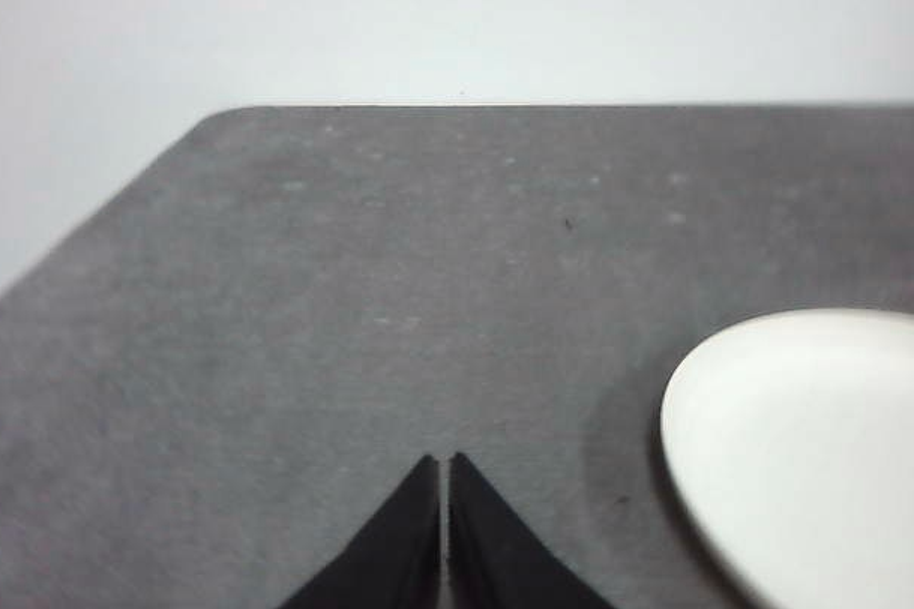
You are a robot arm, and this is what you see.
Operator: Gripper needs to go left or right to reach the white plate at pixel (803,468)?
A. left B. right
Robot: B.
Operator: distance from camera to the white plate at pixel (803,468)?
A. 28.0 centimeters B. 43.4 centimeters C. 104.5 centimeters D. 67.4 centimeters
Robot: A.
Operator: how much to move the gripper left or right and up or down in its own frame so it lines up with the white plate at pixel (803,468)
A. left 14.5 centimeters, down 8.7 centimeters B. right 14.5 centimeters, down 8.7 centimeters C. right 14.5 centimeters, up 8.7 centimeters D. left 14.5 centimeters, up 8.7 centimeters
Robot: B.
